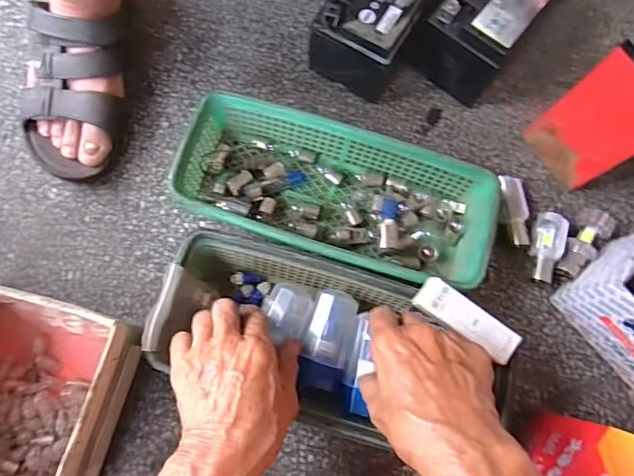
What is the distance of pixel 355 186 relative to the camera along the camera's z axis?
50.0 cm

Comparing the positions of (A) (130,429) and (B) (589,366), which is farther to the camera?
(B) (589,366)

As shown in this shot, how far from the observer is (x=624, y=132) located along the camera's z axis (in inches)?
16.29

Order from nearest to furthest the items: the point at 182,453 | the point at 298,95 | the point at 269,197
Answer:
the point at 182,453, the point at 269,197, the point at 298,95

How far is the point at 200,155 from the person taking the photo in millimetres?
462

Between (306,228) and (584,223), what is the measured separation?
277 millimetres

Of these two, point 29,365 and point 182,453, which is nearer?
point 182,453

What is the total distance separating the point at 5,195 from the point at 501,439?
19.15 inches

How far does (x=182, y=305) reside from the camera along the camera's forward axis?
413mm

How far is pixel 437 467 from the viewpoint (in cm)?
26.9

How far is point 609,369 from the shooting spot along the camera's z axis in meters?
0.483

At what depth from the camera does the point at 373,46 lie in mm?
446

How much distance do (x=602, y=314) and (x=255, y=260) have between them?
12.13 inches

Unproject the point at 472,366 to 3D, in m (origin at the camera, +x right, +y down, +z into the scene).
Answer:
(0.097, 0.080, 0.310)

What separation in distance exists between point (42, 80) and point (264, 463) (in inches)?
16.24

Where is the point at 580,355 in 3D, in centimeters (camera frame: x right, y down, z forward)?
(25.2, 11.2, 48.3)

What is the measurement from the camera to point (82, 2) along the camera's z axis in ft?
1.400

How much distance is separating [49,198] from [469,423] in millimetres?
431

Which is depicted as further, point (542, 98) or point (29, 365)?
point (542, 98)

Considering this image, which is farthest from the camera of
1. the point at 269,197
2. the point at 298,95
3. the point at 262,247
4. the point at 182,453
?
the point at 298,95

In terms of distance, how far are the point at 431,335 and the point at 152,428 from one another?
0.890 ft

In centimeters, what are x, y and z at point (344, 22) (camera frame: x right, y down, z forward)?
(2.5, -20.5, 44.6)

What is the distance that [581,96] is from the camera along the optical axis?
436mm
